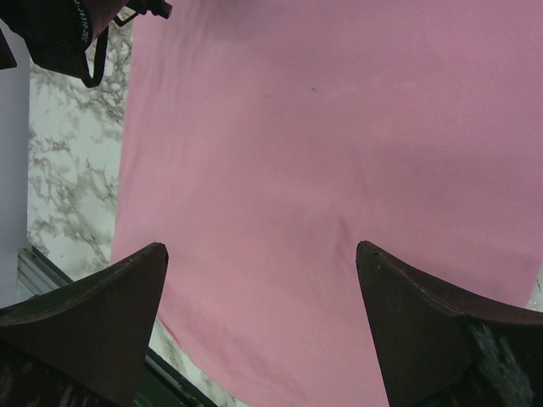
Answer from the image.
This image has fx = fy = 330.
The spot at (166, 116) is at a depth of 39 cm.
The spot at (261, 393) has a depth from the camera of 34 cm.
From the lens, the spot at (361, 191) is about 26 cm away.
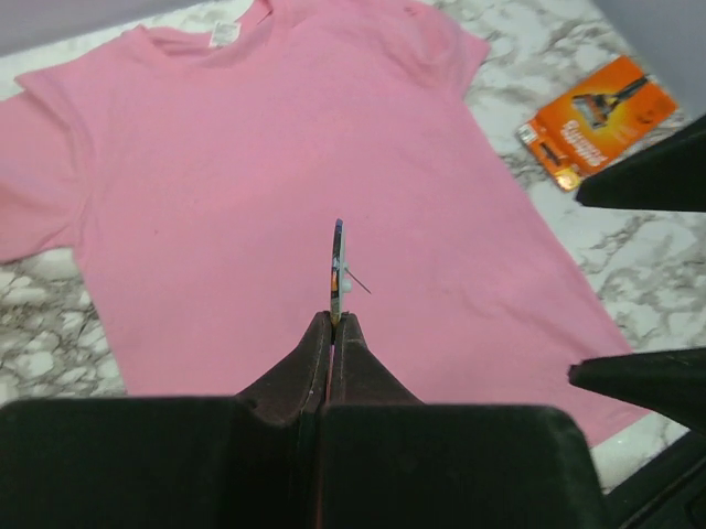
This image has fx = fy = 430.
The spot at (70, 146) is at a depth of 45 cm.
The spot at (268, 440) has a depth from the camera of 4 cm.
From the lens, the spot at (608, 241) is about 50 cm away.
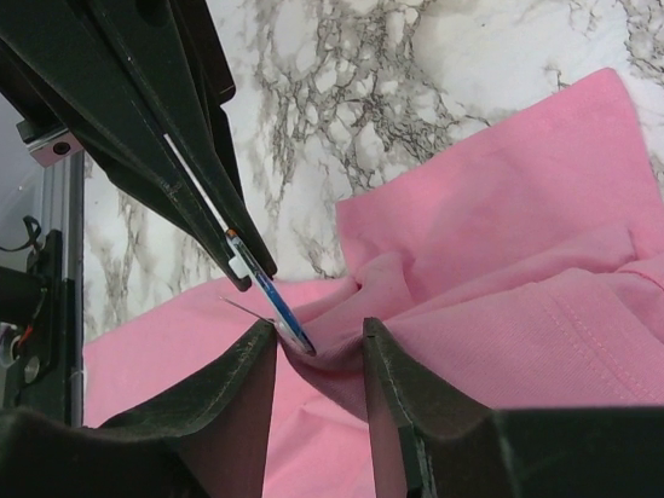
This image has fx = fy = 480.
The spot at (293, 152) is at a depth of 39 cm.
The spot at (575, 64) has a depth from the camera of 27 cm.
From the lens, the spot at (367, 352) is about 12 cm away.
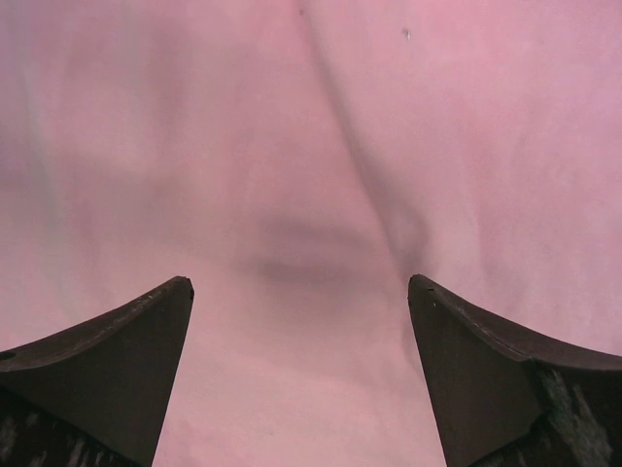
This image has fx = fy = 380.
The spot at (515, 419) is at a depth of 7 cm.
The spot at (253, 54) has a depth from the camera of 17 cm.
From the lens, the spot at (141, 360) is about 11 cm away.
